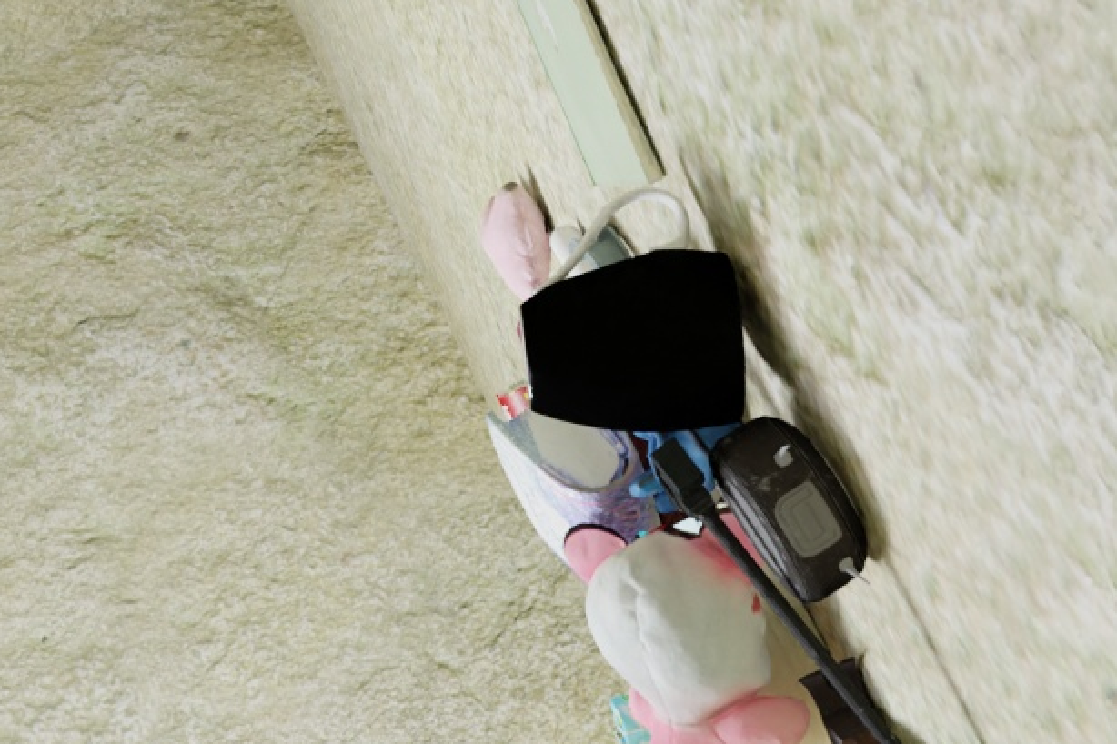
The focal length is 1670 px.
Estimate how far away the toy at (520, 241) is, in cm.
132.5
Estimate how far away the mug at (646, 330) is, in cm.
80.0
